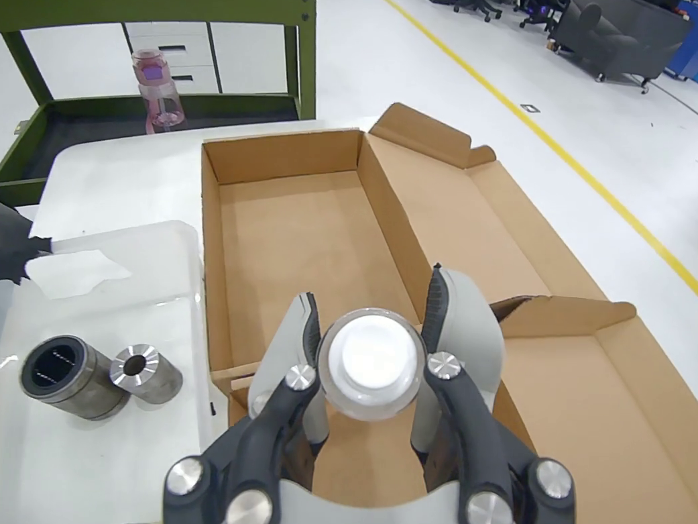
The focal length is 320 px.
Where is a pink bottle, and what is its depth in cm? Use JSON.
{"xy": [157, 87], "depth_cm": 64.7}
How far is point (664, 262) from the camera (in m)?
1.44
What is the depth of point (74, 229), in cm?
39.2
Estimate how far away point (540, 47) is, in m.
3.07
